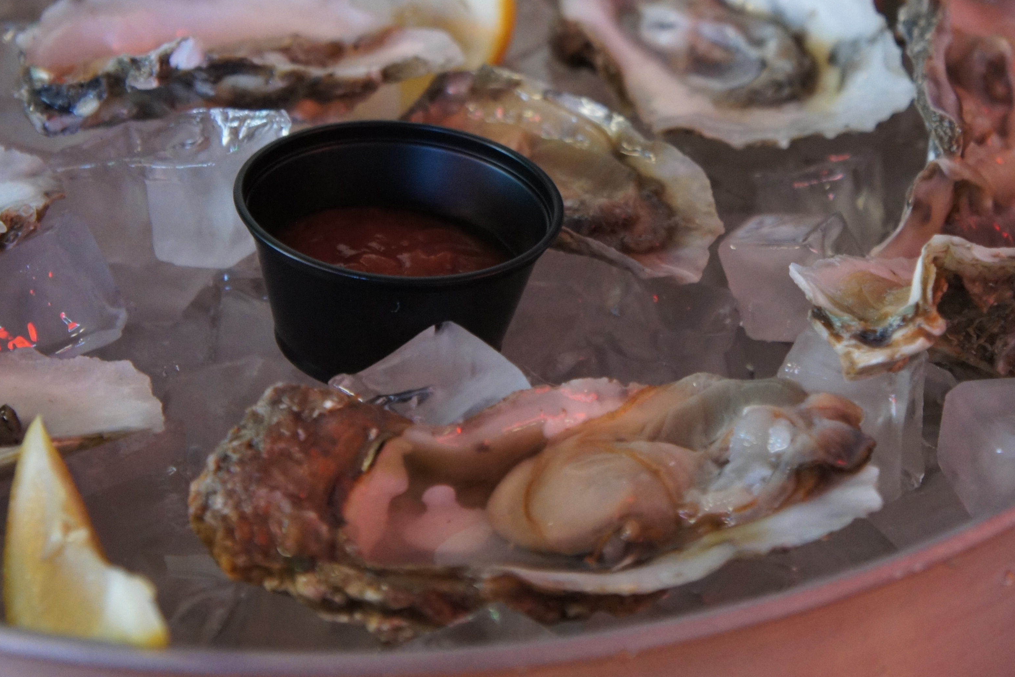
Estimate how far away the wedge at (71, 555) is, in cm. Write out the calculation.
Opposite edges: (26, 432), (167, 643)
Actual size: about 4.5 cm
Apparent size = sqrt((167 - 26)^2 + (643 - 432)^2) = 254 px
Focal length: about 2280 px
Distance = focal length * actual size / apparent size = 2280 * 4.5 / 254 = 40.4 cm
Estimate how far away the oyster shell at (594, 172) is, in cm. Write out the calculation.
Opposite edges: (429, 86), (709, 255)
Actual size: about 7.8 cm
Apparent size = sqrt((709 - 429)^2 + (255 - 86)^2) = 327 px
Distance = focal length * actual size / apparent size = 2280 * 7.8 / 327 = 54.4 cm
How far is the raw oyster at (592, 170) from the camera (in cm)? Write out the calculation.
Opposite edges: (431, 85), (709, 254)
Actual size: about 7.8 cm
Apparent size = sqrt((709 - 431)^2 + (254 - 85)^2) = 325 px
Distance = focal length * actual size / apparent size = 2280 * 7.8 / 325 = 54.7 cm
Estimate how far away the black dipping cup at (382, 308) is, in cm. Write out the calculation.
Opposite edges: (233, 201), (563, 201)
Actual size: about 7.5 cm
Apparent size = 563 - 233 = 330 px
Distance = focal length * actual size / apparent size = 2280 * 7.5 / 330 = 51.8 cm
